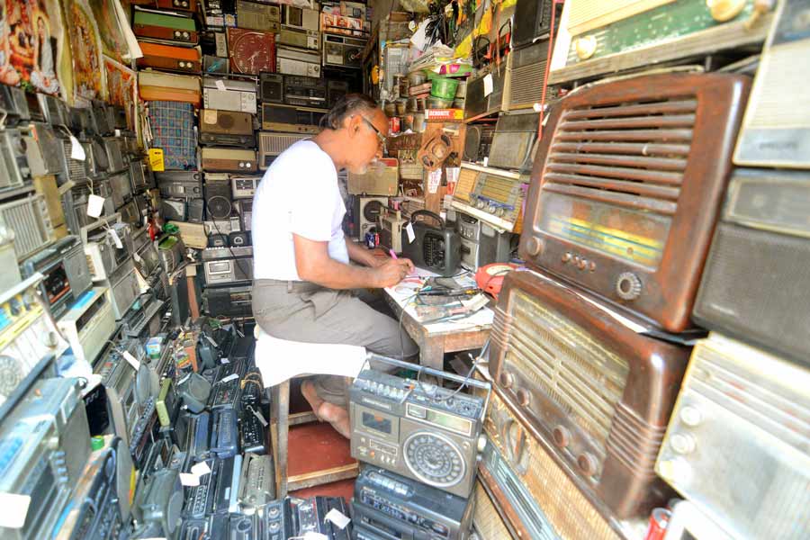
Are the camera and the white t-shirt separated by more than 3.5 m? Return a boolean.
false

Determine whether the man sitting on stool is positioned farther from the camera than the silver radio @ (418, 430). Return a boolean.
true

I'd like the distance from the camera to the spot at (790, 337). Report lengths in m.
0.62 m

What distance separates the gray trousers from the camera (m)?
1.65 m

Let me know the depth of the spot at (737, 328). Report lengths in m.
0.68 m

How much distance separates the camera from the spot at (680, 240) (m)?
0.73 m

